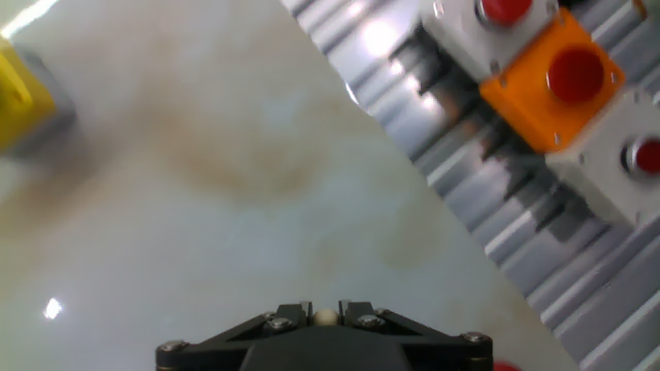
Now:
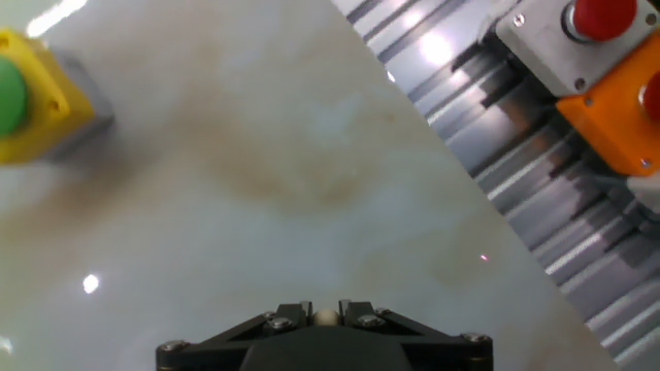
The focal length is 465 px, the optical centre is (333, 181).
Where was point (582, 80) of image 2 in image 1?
[496, 64]
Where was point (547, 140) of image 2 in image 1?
[475, 125]
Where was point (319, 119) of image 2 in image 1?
[267, 111]
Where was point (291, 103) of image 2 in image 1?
[241, 97]
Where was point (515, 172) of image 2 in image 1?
[450, 157]
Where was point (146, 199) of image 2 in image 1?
[106, 189]
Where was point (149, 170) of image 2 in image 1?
[108, 162]
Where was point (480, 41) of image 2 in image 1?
[410, 34]
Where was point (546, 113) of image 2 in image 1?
[472, 100]
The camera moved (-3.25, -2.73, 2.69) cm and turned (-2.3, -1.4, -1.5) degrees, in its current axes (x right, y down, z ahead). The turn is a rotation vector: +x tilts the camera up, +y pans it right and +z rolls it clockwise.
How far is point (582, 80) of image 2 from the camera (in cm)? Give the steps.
In image 1: (496, 64)
Lens distortion: small
Corrected for the turn = (496, 64) rotated by (2.3, 1.4, 1.5) degrees = (514, 47)
Disparity in x = 514 − 582 = -68 px
Pixels from centre = 514 − 333 = 181 px
Depth = (focal length × move right − pixels from centre × move ahead) / disparity = (465 × (-3.25) − 181 × 2.69) / (-68) = (-1511.25 − 486.89) / (-68) = -1998.14 / (-68) = 29.4 cm
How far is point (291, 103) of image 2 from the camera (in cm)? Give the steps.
In image 1: (241, 97)
Lens distortion: small
Corrected for the turn = (241, 97) rotated by (2.3, 1.4, 1.5) degrees = (255, 76)
Disparity in x = 255 − 291 = -36 px
Pixels from centre = 255 − 333 = -78 px
Depth = (focal length × move right − pixels from centre × move ahead) / disparity = (465 × (-3.25) − (-78) × 2.69) / (-36) = (-1511.25 − (-209.82)) / (-36) = -1301.43 / (-36) = 36.2 cm
